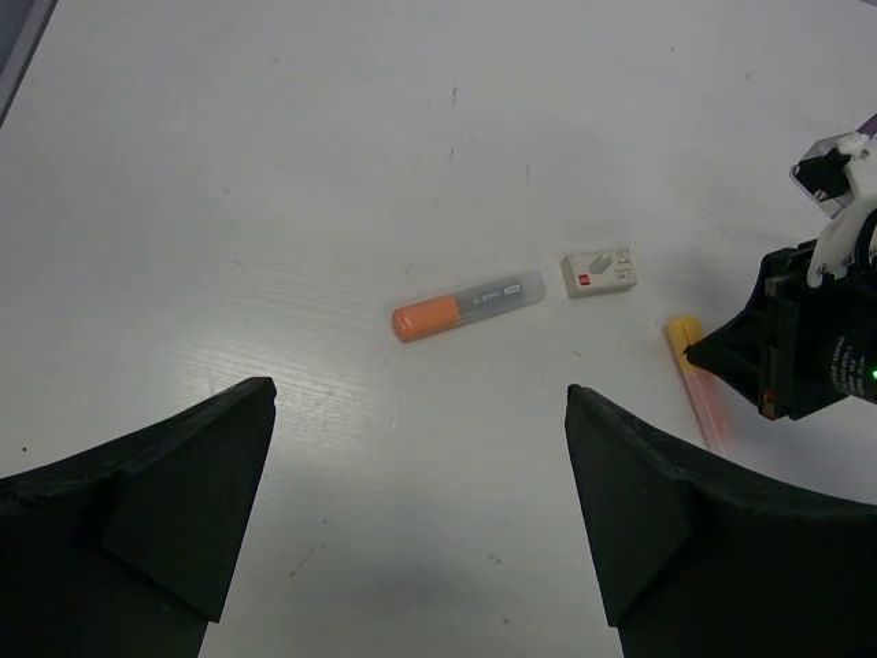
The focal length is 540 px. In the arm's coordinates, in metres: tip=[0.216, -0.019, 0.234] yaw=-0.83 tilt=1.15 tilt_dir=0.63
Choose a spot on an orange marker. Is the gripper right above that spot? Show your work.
Orange marker: pixel (418, 321)
Where the gripper would land: (355, 439)
Gap right in the image ~ 0.039 m
Gap up in the image ~ 0.080 m
Image right, in the arm's axes = (cos(yaw), sin(yaw)) = (cos(-0.83), sin(-0.83)) = (0.675, -0.738)
Image up, in the arm's axes = (-sin(yaw), cos(yaw)) = (0.738, 0.675)
Move = gap right * image right + gap up * image up = 0.039 * (0.675, -0.738) + 0.080 * (0.738, 0.675) = (0.085, 0.025) m
Target = tip + move = (0.216, -0.019) + (0.085, 0.025) = (0.301, 0.006) m
Length of the move = sqrt(0.085**2 + 0.025**2) = 0.089 m
Lined up (within 0.02 m)? 0.089 >= 0.02, so no
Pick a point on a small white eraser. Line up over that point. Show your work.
Small white eraser: pixel (595, 273)
Where the gripper would land: (355, 439)
Gap right in the image ~ 0.175 m
Gap up in the image ~ 0.127 m
Image right, in the arm's axes = (cos(yaw), sin(yaw)) = (cos(-0.83), sin(-0.83)) = (0.675, -0.738)
Image up, in the arm's axes = (-sin(yaw), cos(yaw)) = (0.738, 0.675)
Move = gap right * image right + gap up * image up = 0.175 * (0.675, -0.738) + 0.127 * (0.738, 0.675) = (0.212, -0.043) m
Target = tip + move = (0.216, -0.019) + (0.212, -0.043) = (0.428, -0.062) m
Length of the move = sqrt(0.212**2 + (-0.043)**2) = 0.216 m
Lined up before the move (within 0.02 m)? 0.216 >= 0.02, so no
